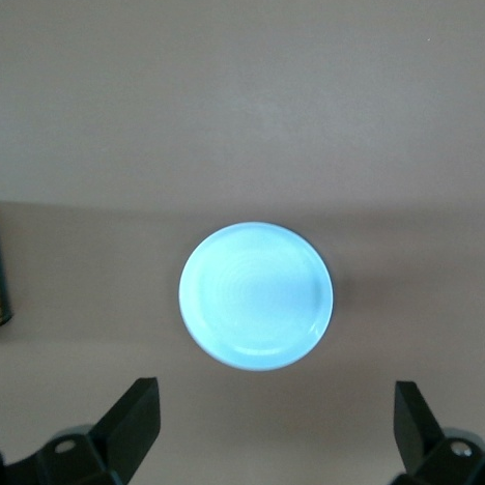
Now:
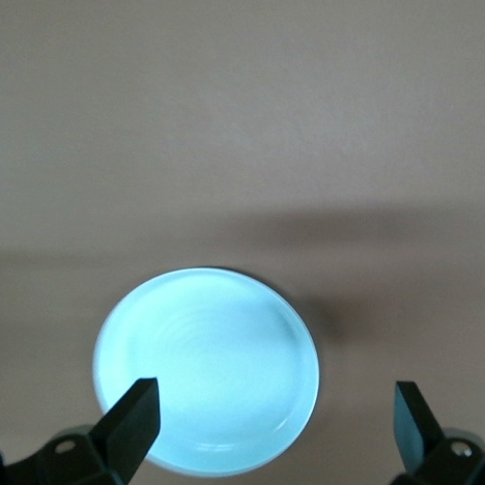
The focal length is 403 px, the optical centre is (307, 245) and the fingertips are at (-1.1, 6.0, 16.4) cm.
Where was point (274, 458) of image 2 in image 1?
[293, 362]
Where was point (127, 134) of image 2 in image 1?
[205, 129]
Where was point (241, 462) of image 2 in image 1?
[271, 362]
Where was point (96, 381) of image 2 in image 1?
[178, 302]
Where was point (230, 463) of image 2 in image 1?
[264, 363]
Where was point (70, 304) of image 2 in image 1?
[162, 248]
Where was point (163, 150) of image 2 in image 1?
[229, 141]
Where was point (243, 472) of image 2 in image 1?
[271, 368]
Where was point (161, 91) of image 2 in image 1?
[229, 100]
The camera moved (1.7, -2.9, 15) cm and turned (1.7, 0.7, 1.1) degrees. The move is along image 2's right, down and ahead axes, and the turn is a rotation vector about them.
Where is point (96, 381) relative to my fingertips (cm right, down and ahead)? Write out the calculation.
In image 1: (178, 302)
Lens distortion: small
With the camera's turn undone = (178, 302) rotated by (-1.7, -0.7, -1.1) degrees = (173, 317)
Shift in x = 173 − 96 = 77 px
Pixels from centre = 173 − 307 = -134 px
Depth = (focal length × move right − pixels from centre × move ahead) ÷ shift = (403 × 1.7 − (-134) × 15) ÷ 77 = (685.1 − (-2010)) ÷ 77 = 2695.1 ÷ 77 = 35.0 cm
Right of the camera ≈ -18.5 cm
Down from the camera ≈ 12.1 cm
Offset = (right, down, depth) − fingertips = (-18.5, 12.1, 35.0) − (-1.1, 6.0, 16.4) = (-17.4, 6.1, 18.6) cm
Would closing now pinch that exact spot? no
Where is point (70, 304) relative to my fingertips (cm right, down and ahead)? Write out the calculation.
In image 1: (162, 248)
Lens distortion: small
With the camera's turn undone = (162, 248) rotated by (-1.7, -0.7, -1.1) degrees = (157, 263)
Shift in x = 157 − 70 = 87 px
Pixels from centre = 157 − 307 = -150 px
Depth = (focal length × move right − pixels from centre × move ahead) ÷ shift = (403 × 1.7 − (-150) × 15) ÷ 87 = (685.1 − (-2250)) ÷ 87 = 2935.1 ÷ 87 = 33.7 cm
Right of the camera ≈ -20.0 cm
Down from the camera ≈ 5.0 cm
Offset = (right, down, depth) − fingertips = (-20.0, 5.0, 33.7) − (-1.1, 6.0, 16.4) = (-18.9, -1.0, 17.3) cm
Would closing now pinch that exact spot? no
